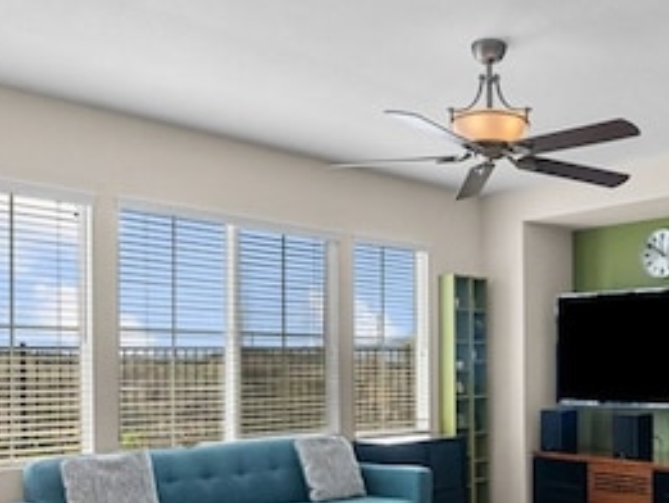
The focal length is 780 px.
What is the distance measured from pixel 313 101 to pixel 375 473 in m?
2.32

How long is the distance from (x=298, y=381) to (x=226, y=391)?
0.54m

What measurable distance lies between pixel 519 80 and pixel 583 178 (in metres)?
0.70

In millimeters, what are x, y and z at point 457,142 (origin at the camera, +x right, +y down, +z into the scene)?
(522, -441, 3248)

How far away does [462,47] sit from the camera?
11.9 feet

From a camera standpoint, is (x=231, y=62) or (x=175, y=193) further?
(x=175, y=193)

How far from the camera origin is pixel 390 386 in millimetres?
6004

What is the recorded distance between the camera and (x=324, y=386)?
18.5 feet

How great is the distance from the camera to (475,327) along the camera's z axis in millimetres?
6336

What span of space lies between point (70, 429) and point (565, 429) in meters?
3.49

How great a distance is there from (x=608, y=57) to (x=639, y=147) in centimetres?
165

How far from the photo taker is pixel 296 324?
18.3 feet

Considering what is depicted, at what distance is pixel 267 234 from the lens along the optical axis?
5521 mm

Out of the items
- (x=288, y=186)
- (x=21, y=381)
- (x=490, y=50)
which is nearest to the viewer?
(x=490, y=50)

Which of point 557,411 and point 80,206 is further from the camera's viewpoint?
point 557,411

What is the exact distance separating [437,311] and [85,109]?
2871 mm

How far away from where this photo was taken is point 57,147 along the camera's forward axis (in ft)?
15.6

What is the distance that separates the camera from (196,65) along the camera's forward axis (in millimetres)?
4110

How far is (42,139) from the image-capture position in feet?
15.5

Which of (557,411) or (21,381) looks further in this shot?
(557,411)

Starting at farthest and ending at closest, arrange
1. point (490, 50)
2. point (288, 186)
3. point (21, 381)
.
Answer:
point (288, 186) > point (21, 381) > point (490, 50)

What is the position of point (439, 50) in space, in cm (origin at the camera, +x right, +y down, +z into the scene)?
(50, -90, 367)

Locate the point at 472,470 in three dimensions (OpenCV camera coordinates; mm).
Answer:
(1132, 1795, 6118)
